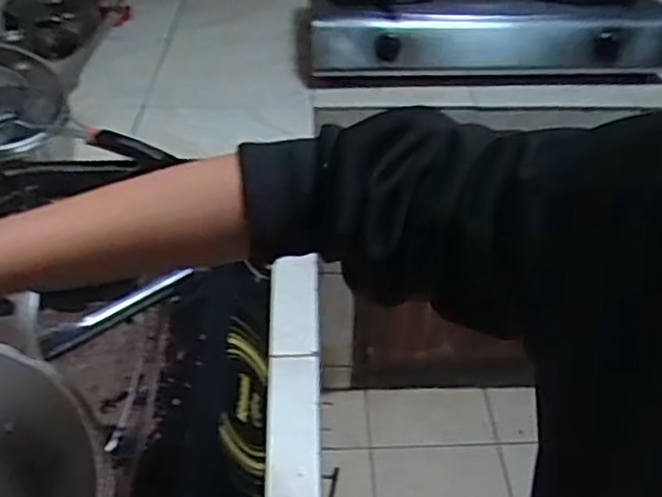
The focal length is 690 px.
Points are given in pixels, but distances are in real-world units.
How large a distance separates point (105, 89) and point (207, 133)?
0.774 feet

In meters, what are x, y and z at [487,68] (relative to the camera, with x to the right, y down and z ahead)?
(0.296, -0.340, 1.294)

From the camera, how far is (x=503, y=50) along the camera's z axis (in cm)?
129.5

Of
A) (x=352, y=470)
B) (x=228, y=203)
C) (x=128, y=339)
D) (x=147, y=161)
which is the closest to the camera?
(x=228, y=203)

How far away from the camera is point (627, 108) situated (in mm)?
1301

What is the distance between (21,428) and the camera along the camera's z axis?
0.479 meters

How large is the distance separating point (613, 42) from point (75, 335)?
1.121 m

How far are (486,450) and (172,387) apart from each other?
1156 mm

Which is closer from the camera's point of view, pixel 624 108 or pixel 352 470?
pixel 624 108

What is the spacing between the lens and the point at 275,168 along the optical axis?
381mm

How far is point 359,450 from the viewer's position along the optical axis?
1.552 m

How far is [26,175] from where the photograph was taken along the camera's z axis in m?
0.828

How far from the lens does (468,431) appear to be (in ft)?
5.286

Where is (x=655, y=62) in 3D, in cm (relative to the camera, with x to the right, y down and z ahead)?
(62.8, -35.9, 131.3)

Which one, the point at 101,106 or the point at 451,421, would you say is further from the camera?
the point at 451,421

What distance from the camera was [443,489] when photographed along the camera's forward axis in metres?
1.496

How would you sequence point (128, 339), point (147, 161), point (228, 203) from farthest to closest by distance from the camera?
point (147, 161), point (128, 339), point (228, 203)

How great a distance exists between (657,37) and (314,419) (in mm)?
1057

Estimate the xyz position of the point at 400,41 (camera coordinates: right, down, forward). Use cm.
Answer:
(12.9, -38.5, 127.7)

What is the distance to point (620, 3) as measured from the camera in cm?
136.2

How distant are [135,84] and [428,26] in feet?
1.820

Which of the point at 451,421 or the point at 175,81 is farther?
the point at 451,421

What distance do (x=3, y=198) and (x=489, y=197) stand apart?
0.650 meters
